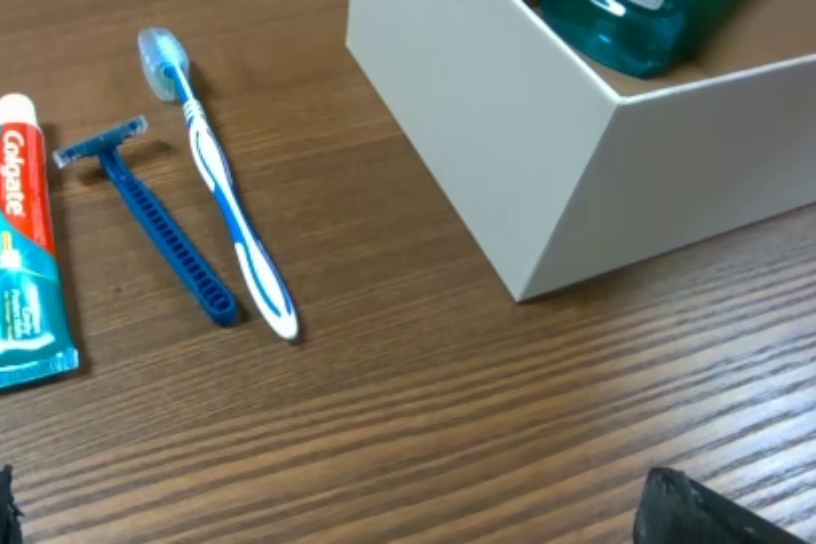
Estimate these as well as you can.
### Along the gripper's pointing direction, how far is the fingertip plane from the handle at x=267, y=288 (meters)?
~0.152 meters

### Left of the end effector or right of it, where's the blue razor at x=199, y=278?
left

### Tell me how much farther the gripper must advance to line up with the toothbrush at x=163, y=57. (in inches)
~10.1 inches

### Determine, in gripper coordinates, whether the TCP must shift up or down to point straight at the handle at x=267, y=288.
down

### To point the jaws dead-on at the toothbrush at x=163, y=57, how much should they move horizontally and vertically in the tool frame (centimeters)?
8.0 centimeters left and 2.6 centimeters up

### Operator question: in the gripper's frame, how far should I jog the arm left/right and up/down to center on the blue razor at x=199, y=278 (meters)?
0.051 meters left and 0.044 meters down

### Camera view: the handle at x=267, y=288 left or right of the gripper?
left

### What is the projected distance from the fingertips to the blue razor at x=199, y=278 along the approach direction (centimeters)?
~15.7 centimeters

